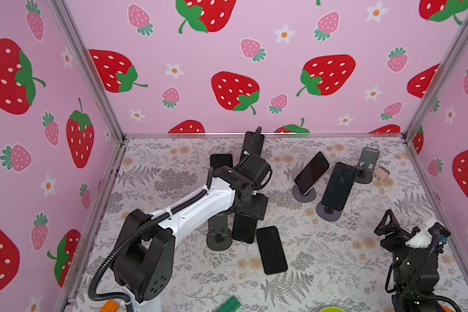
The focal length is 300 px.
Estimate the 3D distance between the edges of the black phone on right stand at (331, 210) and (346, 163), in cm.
15.2
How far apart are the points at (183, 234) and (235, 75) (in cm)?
68.9
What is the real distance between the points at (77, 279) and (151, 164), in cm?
44.5
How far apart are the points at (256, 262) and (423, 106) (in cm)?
84.8
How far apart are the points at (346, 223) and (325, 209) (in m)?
0.08
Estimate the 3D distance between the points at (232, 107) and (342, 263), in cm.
67.6
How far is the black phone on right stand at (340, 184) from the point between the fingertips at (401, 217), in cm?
19.3
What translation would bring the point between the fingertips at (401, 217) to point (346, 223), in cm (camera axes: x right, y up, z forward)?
-9.9, -4.7, 16.0
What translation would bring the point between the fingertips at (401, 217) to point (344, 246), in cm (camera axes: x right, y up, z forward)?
-12.2, -10.6, 11.0
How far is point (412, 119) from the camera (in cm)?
121.0
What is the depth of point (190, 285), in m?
0.86
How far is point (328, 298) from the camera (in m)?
0.84
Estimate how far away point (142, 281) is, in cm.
48.3
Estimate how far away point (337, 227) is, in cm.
97.9
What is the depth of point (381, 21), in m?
0.92
